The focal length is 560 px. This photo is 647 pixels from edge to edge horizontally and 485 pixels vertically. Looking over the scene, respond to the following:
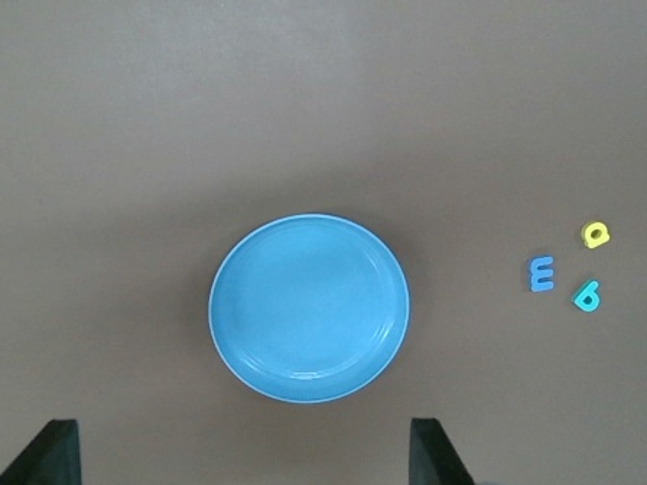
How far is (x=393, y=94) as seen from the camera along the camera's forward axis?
53.6 centimetres

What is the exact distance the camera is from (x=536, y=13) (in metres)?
0.535

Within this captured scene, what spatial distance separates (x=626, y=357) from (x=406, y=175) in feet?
1.070

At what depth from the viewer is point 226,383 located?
1.924ft

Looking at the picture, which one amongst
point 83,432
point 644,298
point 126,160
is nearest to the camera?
point 126,160

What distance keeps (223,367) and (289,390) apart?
0.073 m

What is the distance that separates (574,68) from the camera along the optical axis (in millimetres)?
553

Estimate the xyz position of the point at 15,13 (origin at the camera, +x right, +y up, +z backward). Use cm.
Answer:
(-27.6, 20.5, -47.1)

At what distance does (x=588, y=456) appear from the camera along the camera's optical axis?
2.192 feet

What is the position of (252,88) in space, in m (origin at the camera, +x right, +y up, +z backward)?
(-0.067, 0.144, -0.516)

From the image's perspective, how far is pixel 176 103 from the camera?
1.674ft

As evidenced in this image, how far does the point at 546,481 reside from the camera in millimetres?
669

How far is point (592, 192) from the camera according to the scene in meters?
0.588

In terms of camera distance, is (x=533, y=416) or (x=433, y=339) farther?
(x=533, y=416)

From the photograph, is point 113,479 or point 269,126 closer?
point 269,126

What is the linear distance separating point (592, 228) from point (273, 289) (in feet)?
1.091

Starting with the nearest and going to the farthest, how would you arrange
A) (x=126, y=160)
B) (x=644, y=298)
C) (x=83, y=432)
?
(x=126, y=160) < (x=83, y=432) < (x=644, y=298)

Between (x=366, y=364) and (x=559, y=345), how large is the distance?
8.53 inches

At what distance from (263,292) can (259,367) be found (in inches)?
3.12

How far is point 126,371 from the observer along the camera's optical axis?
22.39 inches

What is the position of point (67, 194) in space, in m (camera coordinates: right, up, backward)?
(-0.246, 0.046, -0.517)

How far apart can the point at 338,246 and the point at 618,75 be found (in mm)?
321

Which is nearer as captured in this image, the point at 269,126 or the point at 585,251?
the point at 269,126
